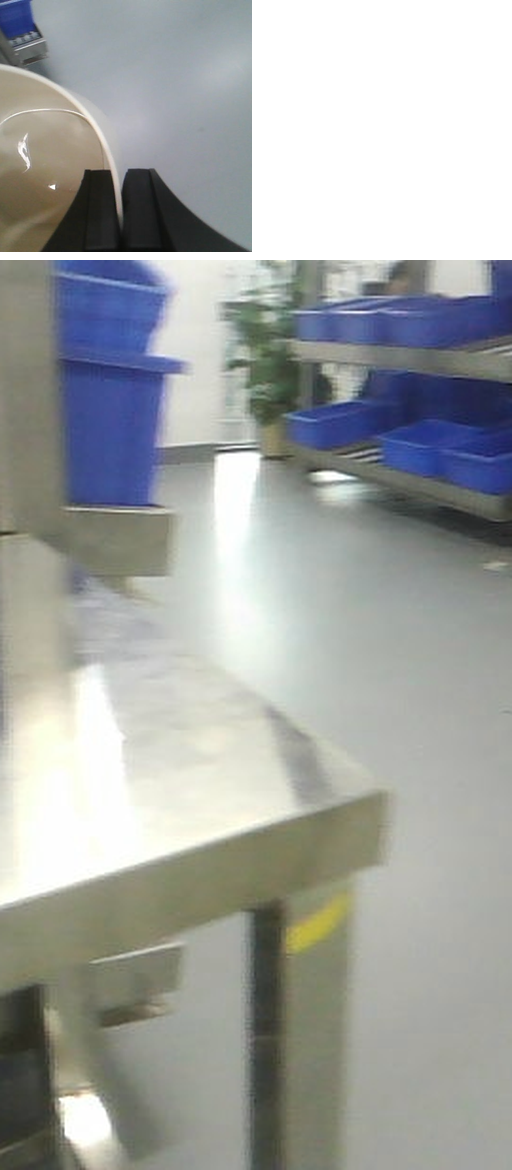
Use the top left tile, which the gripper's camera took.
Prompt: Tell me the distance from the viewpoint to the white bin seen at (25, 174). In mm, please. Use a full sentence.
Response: The estimated depth of the white bin seen at (25, 174) from the camera is 197 millimetres.

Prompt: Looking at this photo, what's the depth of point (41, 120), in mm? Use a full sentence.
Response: The depth of point (41, 120) is 188 millimetres.

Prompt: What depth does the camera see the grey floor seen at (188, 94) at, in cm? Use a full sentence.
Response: Along the camera's viewing axis, the grey floor seen at (188, 94) is 128.6 centimetres out.

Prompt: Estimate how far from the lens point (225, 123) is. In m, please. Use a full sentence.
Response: The camera is separated from point (225, 123) by 1.227 metres.

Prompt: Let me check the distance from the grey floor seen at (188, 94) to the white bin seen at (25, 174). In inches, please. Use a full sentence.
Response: The straight-line distance between the grey floor seen at (188, 94) and the white bin seen at (25, 174) is 46.1 inches.

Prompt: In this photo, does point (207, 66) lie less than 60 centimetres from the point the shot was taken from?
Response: nope

